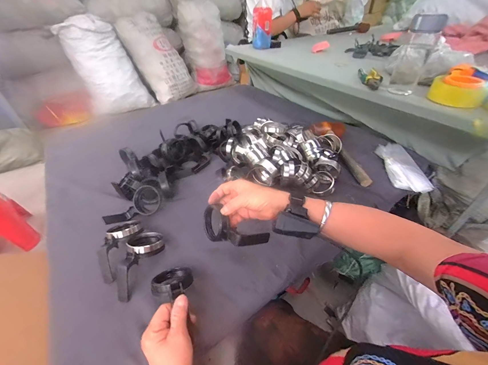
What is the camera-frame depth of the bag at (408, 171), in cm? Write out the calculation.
Edge pixels: (380, 144), (418, 193)
Physical span across the line of sight ≈ 17.9 cm
Span in the image = sqrt((418 - 380)^2 + (193 - 144)^2) = 62 px
Focal length ≈ 220 px
Depth = focal length * physical span / span in the image = 220 * 17.9 / 62 = 63.5 cm
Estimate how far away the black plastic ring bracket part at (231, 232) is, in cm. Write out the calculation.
Edge pixels: (205, 208), (266, 243)
Physical span across the line of sight ≈ 13.0 cm
Span in the image = sqrt((266 - 205)^2 + (243 - 208)^2) = 70 px
Depth = focal length * physical span / span in the image = 220 * 13.0 / 70 = 40.9 cm
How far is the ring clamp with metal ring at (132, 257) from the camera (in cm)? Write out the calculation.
Edge pixels: (161, 234), (118, 298)
Physical span across the line of sight ≈ 15.5 cm
Span in the image = sqrt((161 - 118)^2 + (298 - 234)^2) = 77 px
Depth = focal length * physical span / span in the image = 220 * 15.5 / 77 = 44.3 cm
